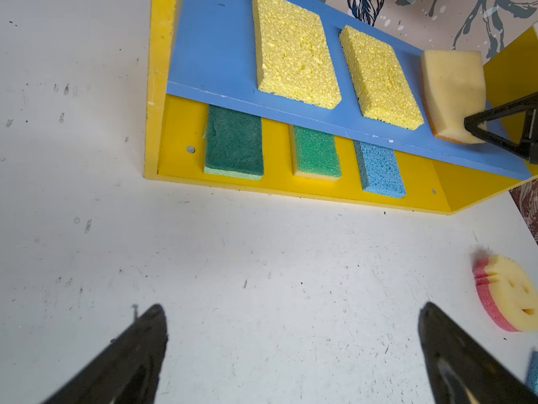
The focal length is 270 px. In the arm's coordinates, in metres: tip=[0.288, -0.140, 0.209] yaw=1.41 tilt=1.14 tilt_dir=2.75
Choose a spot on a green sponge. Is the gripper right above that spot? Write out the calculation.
Green sponge: at (233, 129)
Where the gripper would land: (193, 344)
Offset right in the picture ≈ 0.001 m
Offset up in the picture ≈ 0.212 m
Picture right, in the arm's axes = (cos(yaw), sin(yaw)) = (cos(1.41), sin(1.41)) = (0.160, 0.987)
Picture up, in the arm's axes = (-sin(yaw), cos(yaw)) = (-0.987, 0.160)
Move = offset right × picture right + offset up × picture up = 0.001 × (0.160, 0.987) + 0.212 × (-0.987, 0.160) = (-0.209, 0.035) m
Target = tip + move = (0.288, -0.140) + (-0.209, 0.035) = (0.079, -0.105) m
Distance to move = √((-0.209)² + 0.035²) = 0.212 m
Lined up (within 0.02 m)? 0.212 ≥ 0.02, so no
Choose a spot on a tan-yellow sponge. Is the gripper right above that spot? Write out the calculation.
Tan-yellow sponge: at (294, 62)
Where the gripper would land: (193, 344)
Offset right in the picture ≈ 0.021 m
Offset up in the picture ≈ 0.191 m
Picture right, in the arm's axes = (cos(yaw), sin(yaw)) = (cos(1.41), sin(1.41)) = (0.160, 0.987)
Picture up, in the arm's axes = (-sin(yaw), cos(yaw)) = (-0.987, 0.160)
Move = offset right × picture right + offset up × picture up = 0.021 × (0.160, 0.987) + 0.191 × (-0.987, 0.160) = (-0.185, 0.051) m
Target = tip + move = (0.288, -0.140) + (-0.185, 0.051) = (0.103, -0.089) m
Distance to move = √((-0.185)² + 0.051²) = 0.192 m
Lined up (within 0.02 m)? 0.192 ≥ 0.02, so no
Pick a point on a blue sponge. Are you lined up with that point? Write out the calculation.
Blue sponge: at (381, 180)
Where the gripper would land: (193, 344)
Offset right in the picture ≈ 0.240 m
Offset up in the picture ≈ 0.206 m
Picture right, in the arm's axes = (cos(yaw), sin(yaw)) = (cos(1.41), sin(1.41)) = (0.160, 0.987)
Picture up, in the arm's axes = (-sin(yaw), cos(yaw)) = (-0.987, 0.160)
Move = offset right × picture right + offset up × picture up = 0.240 × (0.160, 0.987) + 0.206 × (-0.987, 0.160) = (-0.165, 0.270) m
Target = tip + move = (0.288, -0.140) + (-0.165, 0.270) = (0.123, 0.130) m
Distance to move = √((-0.165)² + 0.270²) = 0.316 m
Lined up (within 0.02 m)? 0.316 ≥ 0.02, so no
